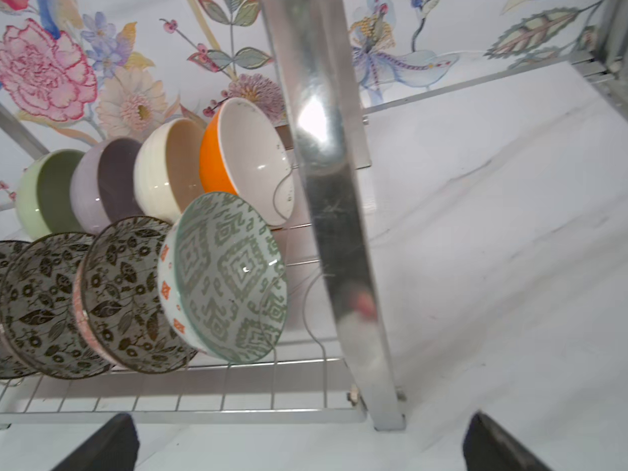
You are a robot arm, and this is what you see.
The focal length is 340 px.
Comparing the green-patterned bowl at (231, 274) with the pale green bowl at (43, 206), the fingertips are nearer to the green-patterned bowl.
